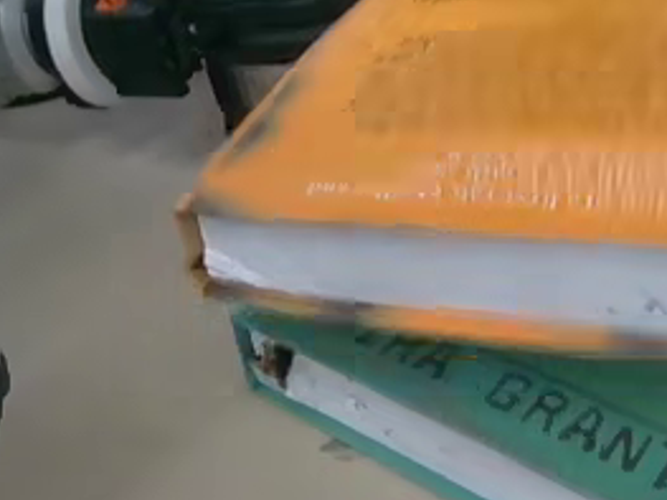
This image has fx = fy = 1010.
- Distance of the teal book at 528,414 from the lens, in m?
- 0.242 metres
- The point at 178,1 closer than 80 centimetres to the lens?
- Yep
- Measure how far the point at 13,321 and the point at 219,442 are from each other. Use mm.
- 95 millimetres
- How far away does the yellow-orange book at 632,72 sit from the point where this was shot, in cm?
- 23.5 centimetres
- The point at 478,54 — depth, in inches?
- 10.0 inches
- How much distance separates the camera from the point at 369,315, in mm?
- 235 millimetres
